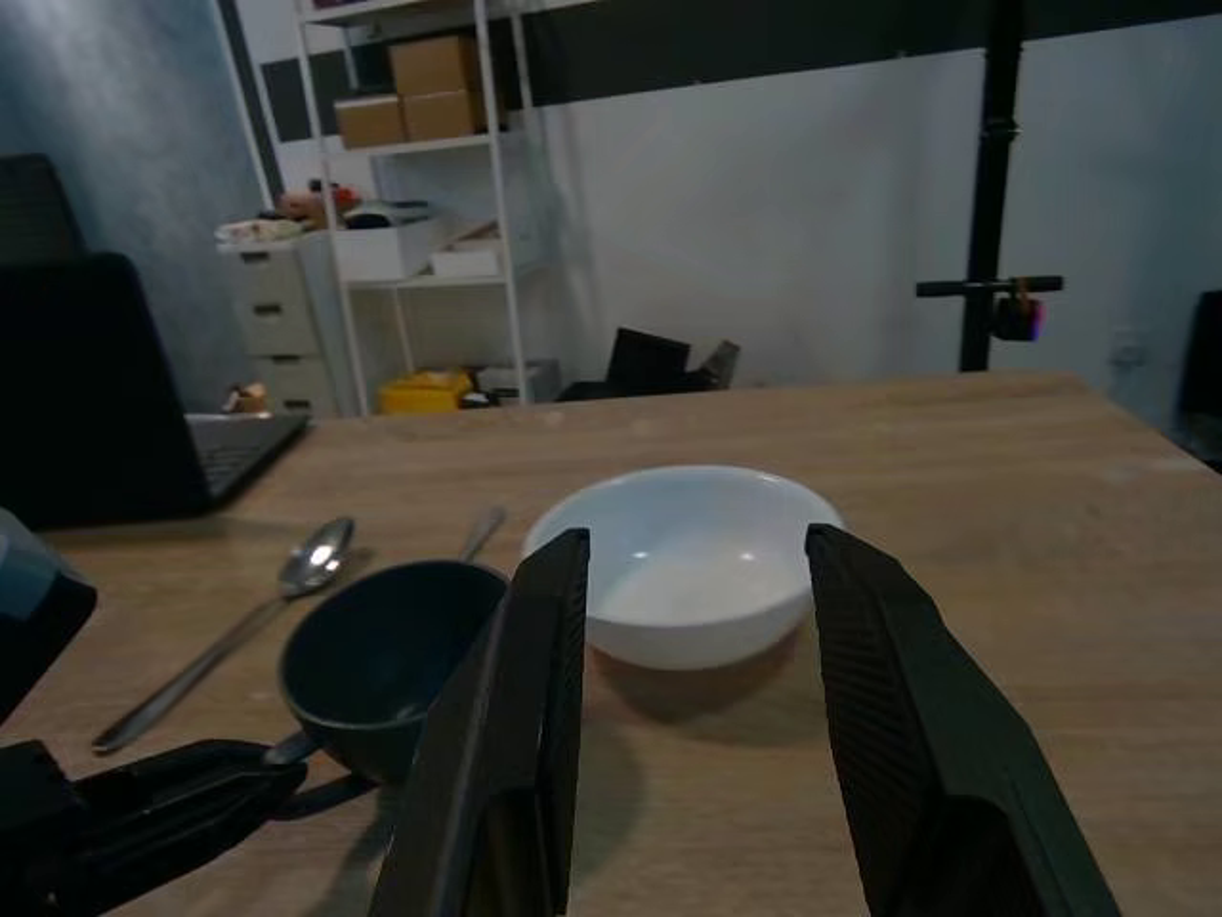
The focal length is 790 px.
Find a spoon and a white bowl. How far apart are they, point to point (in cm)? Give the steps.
Spoon: at (312, 564), depth ≈ 45.7 cm
White bowl: at (697, 562), depth ≈ 41.4 cm
Difference across the image ≈ 22.0 cm
Depth difference = 45.7 - 41.4 = 4.3 cm
Straight-line distance = √(difference across the image² + depth difference²) = √(22.0² + 4.3²) = 22.4 cm
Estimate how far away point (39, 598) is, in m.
0.186
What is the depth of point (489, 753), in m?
0.066
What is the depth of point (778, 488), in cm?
40.3
